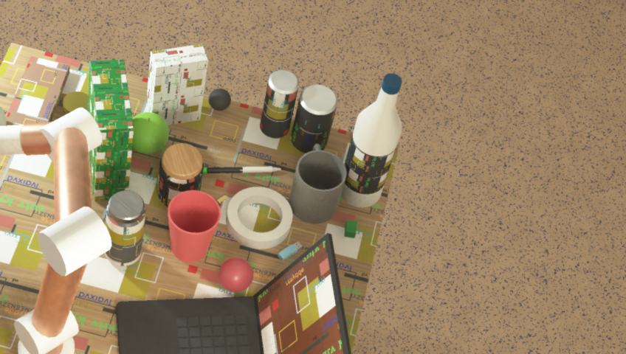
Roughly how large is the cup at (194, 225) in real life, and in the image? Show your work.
Real size: about 11.9 cm
Edge pixels: (194, 190), (194, 261)
Size in the image = 261 - 190 = 71 px
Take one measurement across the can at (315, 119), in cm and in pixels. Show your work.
Real size: about 6.5 cm
Edge pixels: (295, 115), (332, 123)
Size in the image = sqrt((332 - 295)^2 + (123 - 115)^2) = 38 px
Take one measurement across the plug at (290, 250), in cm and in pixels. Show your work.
Real size: about 4.4 cm
Edge pixels: (279, 257), (300, 244)
Size in the image = sqrt((300 - 279)^2 + (257 - 244)^2) = 25 px
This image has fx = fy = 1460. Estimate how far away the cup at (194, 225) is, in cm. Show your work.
Depth = focal length * real size / size in the image = 1460 * 11.9 / 71 = 244.7 cm
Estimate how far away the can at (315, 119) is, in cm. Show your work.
Depth = focal length * real size / size in the image = 1460 * 6.5 / 38 = 249.7 cm
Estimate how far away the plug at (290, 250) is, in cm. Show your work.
Depth = focal length * real size / size in the image = 1460 * 4.4 / 25 = 257.0 cm
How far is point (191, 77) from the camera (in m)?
2.469
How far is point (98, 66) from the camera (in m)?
2.359
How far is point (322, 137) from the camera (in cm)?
253.4
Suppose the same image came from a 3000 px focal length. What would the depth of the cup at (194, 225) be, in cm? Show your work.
Depth = focal length * real size / size in the image = 3000 * 11.9 / 71 = 502.8 cm
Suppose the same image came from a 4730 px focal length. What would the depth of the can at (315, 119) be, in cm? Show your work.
Depth = focal length * real size / size in the image = 4730 * 6.5 / 38 = 809.1 cm
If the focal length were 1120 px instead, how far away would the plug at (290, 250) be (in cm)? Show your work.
Depth = focal length * real size / size in the image = 1120 * 4.4 / 25 = 197.1 cm
